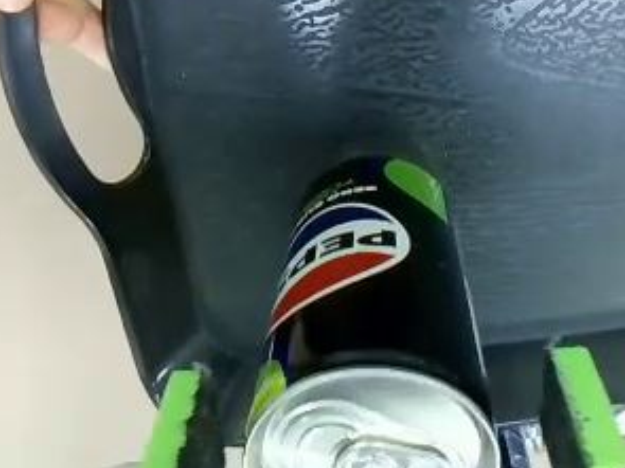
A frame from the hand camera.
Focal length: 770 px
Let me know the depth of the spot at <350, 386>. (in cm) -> 13.9 centimeters
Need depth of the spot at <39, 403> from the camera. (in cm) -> 53.0 centimeters
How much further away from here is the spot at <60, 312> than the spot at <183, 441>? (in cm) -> 36.6 centimeters
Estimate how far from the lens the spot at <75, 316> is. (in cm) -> 49.4 centimeters
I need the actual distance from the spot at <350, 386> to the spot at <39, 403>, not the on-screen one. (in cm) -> 45.2 centimeters
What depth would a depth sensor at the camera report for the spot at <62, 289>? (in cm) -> 48.6 centimeters
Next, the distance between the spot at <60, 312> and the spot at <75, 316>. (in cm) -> 1.1 centimeters
